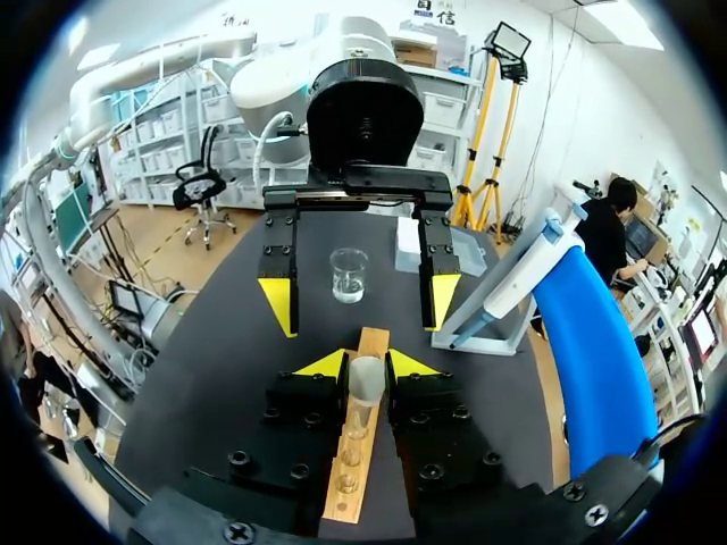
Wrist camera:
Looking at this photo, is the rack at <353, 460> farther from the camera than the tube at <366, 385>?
yes

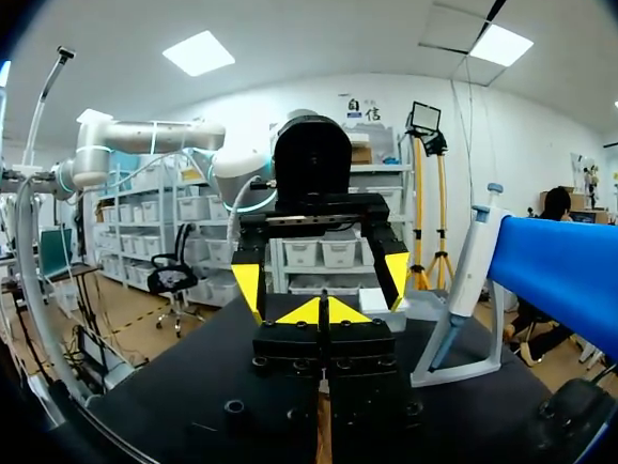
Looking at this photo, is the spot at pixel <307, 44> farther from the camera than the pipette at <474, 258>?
yes

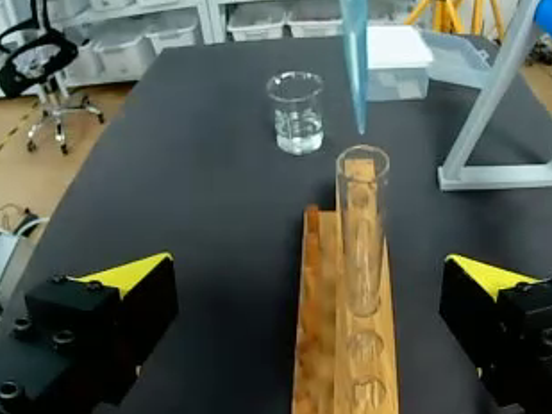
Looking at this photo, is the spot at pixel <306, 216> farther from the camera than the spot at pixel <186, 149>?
no

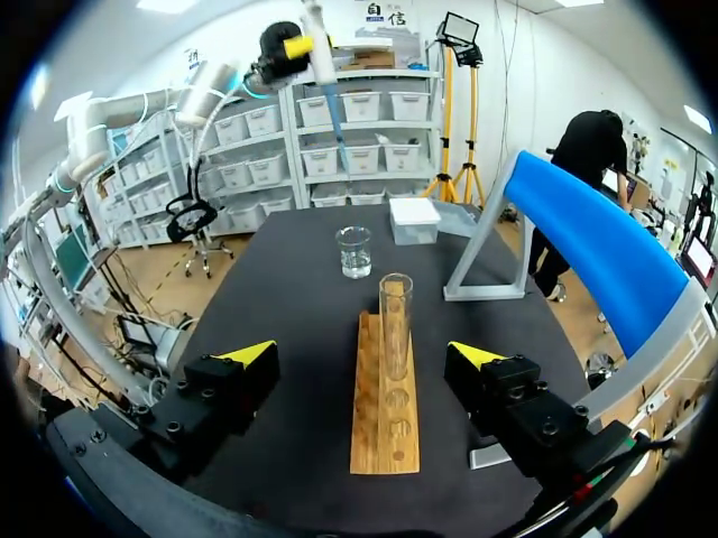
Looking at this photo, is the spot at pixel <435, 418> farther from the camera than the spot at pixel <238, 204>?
no

